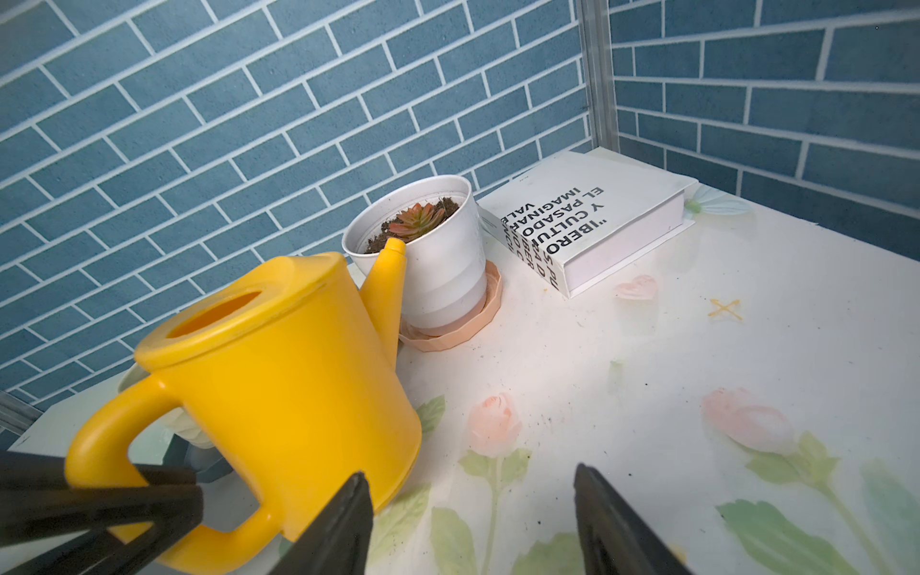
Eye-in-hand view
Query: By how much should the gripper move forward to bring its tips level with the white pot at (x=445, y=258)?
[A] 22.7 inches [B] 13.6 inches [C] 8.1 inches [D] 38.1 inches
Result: C
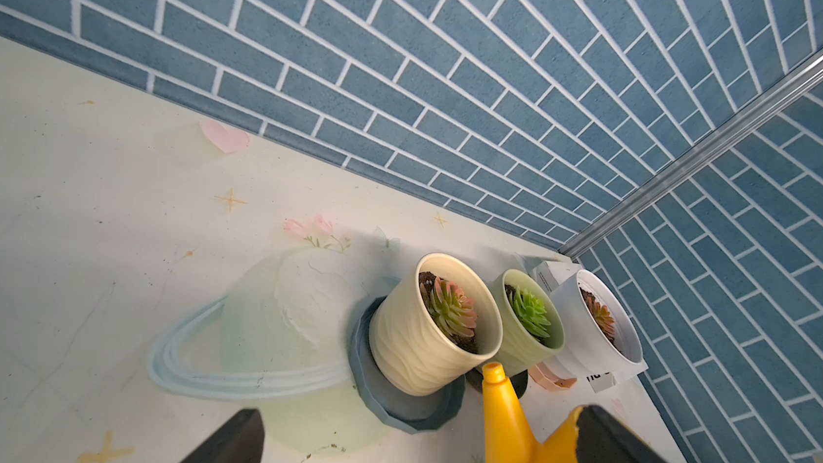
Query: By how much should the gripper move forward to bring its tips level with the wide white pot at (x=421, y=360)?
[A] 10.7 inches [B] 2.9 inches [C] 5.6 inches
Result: C
